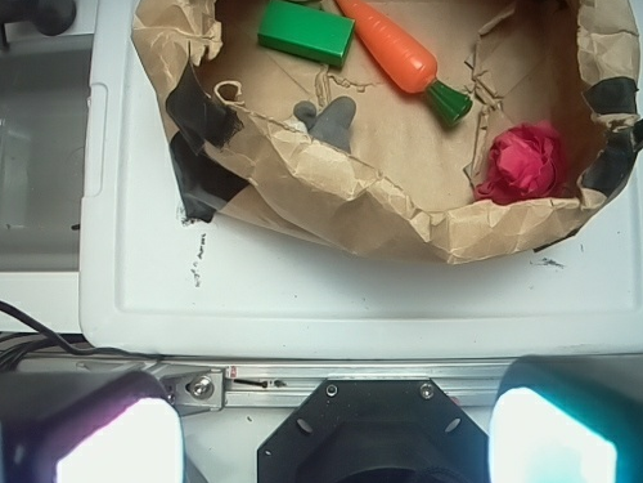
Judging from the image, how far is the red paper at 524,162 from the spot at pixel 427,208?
Roughly 6.8 centimetres.
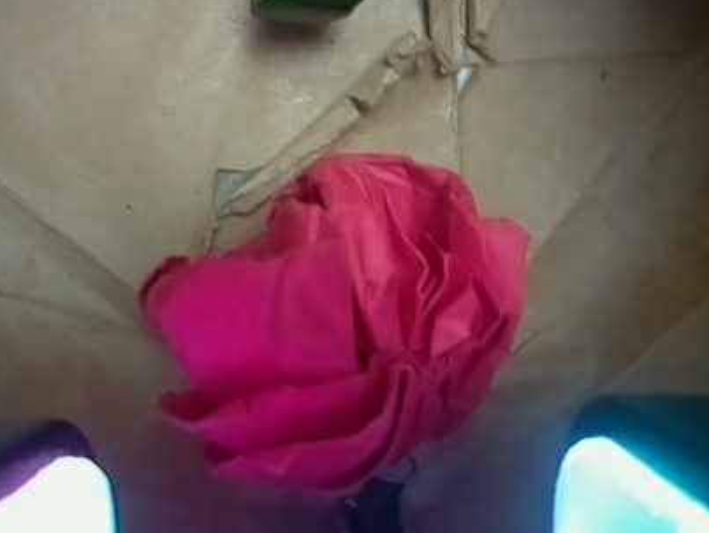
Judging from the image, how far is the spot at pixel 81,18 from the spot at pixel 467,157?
Roughly 8.2 centimetres.
